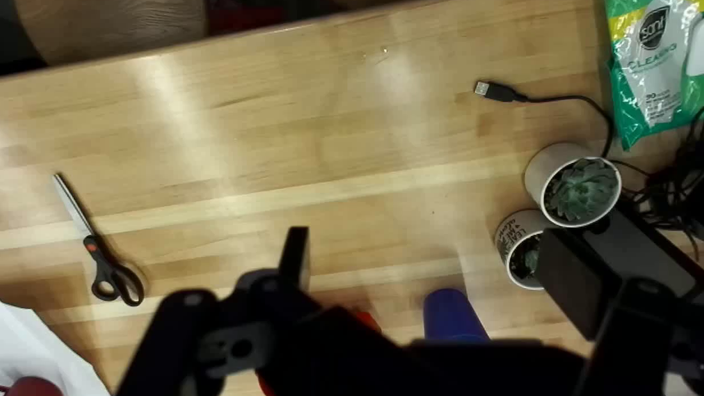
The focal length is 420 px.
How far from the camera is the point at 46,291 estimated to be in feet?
1.878

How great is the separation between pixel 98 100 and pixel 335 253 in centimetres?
32.4

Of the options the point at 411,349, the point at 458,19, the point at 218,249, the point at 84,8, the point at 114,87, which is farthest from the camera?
the point at 84,8

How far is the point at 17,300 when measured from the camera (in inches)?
22.85

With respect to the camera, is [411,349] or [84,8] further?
[84,8]

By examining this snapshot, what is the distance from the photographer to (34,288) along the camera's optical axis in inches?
22.47

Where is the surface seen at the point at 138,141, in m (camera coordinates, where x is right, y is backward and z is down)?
(-0.245, -0.480, -0.065)

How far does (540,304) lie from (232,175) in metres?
0.442

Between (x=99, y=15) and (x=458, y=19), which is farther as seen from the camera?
(x=99, y=15)

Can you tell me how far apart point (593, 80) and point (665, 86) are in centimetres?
6.5

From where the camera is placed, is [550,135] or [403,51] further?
[550,135]

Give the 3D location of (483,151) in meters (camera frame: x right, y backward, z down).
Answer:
(0.151, -0.481, -0.053)

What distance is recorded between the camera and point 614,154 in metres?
0.478

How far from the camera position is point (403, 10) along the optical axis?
41.8cm

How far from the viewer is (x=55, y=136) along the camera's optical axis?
0.478m

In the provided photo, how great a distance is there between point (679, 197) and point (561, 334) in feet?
0.820

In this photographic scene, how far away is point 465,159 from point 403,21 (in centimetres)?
16.7

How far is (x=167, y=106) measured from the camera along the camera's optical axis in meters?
0.463

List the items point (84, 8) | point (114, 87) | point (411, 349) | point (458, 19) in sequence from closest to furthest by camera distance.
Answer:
point (411, 349)
point (458, 19)
point (114, 87)
point (84, 8)

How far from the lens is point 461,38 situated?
428mm

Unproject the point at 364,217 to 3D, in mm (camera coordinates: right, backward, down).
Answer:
(16, -520, 24)

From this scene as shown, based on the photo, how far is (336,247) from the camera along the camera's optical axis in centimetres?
53.8

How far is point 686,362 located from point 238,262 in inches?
19.64
